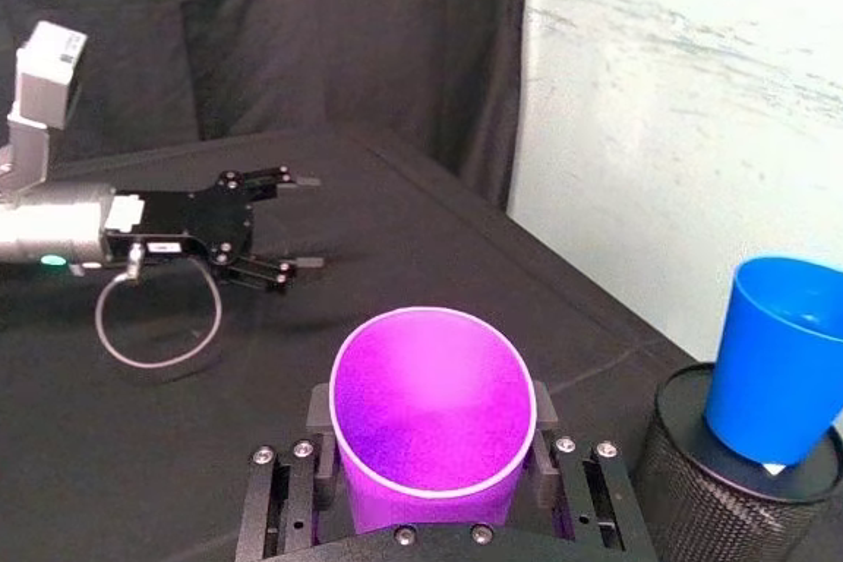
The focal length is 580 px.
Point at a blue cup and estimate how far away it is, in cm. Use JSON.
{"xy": [783, 385], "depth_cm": 23.8}
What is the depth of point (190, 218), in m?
0.405
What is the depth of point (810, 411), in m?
0.240
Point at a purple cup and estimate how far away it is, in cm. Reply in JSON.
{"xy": [432, 390], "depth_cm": 17.0}
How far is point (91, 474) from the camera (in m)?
0.360
